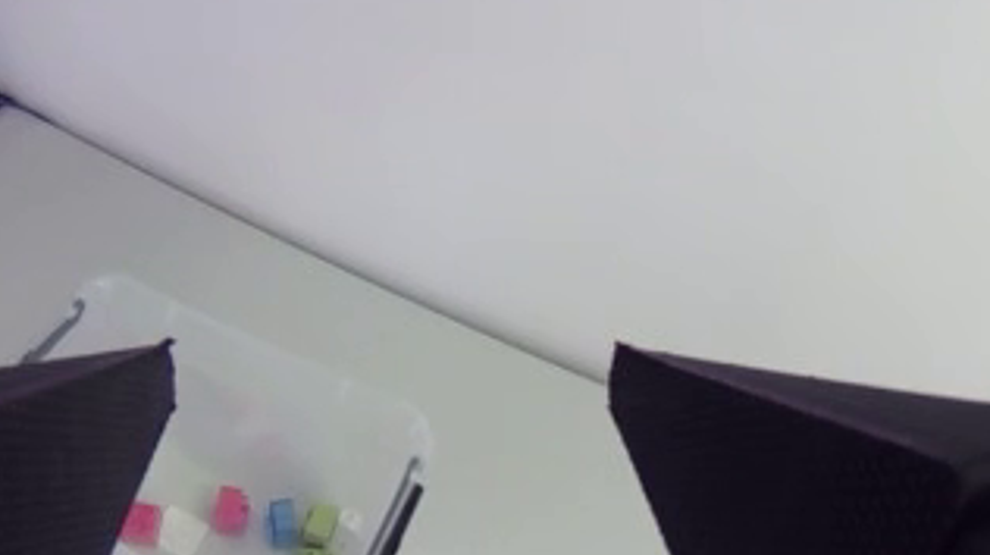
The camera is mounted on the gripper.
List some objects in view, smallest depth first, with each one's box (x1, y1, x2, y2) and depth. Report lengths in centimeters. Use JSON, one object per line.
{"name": "pink cube", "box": [119, 502, 160, 546], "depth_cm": 50.1}
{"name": "pink cube", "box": [210, 486, 251, 536], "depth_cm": 51.4}

